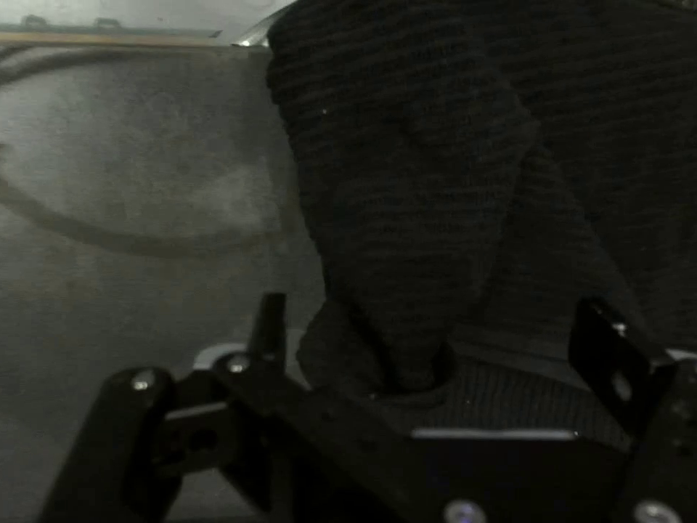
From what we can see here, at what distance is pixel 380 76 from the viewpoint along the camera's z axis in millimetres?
191

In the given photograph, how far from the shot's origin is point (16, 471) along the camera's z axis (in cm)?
28.9

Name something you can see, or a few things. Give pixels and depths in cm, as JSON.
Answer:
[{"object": "dark ribbed cloth", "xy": [406, 181], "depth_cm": 21.0}]

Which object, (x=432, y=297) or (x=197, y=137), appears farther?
(x=197, y=137)

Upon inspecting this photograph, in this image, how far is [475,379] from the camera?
0.295 meters

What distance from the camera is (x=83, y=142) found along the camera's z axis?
0.226m

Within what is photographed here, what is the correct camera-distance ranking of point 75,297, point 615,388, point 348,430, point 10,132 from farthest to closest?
point 75,297, point 10,132, point 615,388, point 348,430

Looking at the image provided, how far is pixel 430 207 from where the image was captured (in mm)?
211

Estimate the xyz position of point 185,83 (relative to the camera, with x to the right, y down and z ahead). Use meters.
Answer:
(-0.069, -0.075, 0.222)

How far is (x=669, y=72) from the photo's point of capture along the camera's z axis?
0.256 m

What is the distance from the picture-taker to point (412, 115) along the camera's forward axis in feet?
0.644

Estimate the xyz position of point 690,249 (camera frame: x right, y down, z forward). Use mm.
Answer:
(189, -7, 300)

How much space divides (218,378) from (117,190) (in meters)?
0.159

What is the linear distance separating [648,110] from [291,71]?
0.585 ft

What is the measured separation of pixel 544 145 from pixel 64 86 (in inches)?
8.38

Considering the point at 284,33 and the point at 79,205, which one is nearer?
the point at 284,33

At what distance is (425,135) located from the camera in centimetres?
19.9

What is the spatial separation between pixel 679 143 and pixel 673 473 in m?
0.243
